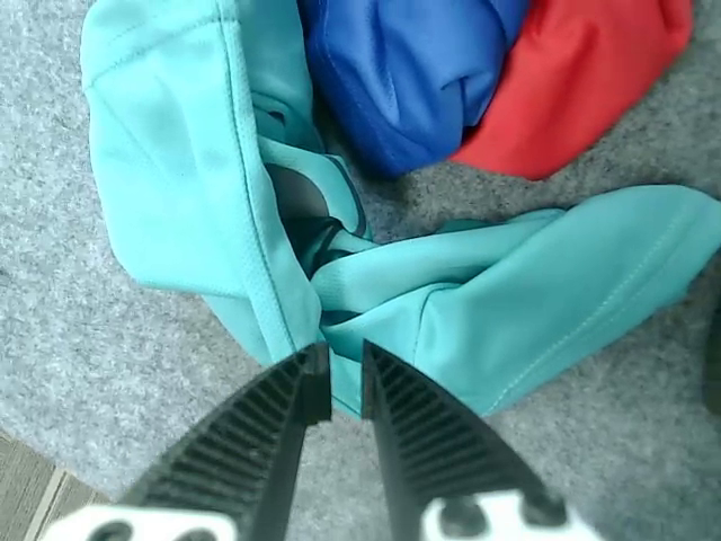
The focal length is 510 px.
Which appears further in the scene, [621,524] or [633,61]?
[621,524]

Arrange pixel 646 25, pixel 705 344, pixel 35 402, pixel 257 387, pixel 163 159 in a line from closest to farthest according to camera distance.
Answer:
1. pixel 257 387
2. pixel 646 25
3. pixel 163 159
4. pixel 705 344
5. pixel 35 402

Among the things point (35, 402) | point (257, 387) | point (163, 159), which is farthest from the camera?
point (35, 402)

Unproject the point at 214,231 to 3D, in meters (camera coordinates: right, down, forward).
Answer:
(-0.045, -0.013, 0.161)

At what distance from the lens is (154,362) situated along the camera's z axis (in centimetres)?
24.4

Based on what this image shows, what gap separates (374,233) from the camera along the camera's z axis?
0.22 m

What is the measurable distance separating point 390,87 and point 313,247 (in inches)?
2.43

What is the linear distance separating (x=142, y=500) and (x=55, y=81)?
0.770 feet

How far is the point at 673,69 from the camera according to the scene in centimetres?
19.1

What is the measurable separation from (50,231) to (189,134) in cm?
14.3

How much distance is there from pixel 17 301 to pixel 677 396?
11.89 inches

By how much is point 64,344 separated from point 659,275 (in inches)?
10.27

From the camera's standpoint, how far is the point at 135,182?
0.579ft

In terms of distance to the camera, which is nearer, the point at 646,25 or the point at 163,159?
the point at 646,25

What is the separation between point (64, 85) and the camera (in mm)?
242

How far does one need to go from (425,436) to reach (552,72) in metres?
0.12

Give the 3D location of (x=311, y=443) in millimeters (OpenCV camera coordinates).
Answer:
(-21, 78, 230)

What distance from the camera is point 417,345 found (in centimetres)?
17.9

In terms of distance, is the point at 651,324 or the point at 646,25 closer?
the point at 646,25

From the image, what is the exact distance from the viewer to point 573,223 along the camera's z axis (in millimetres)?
169

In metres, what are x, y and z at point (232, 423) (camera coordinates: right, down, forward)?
(-0.025, 0.029, 0.099)

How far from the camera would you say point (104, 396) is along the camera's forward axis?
0.821 ft

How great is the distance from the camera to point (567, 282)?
169 millimetres
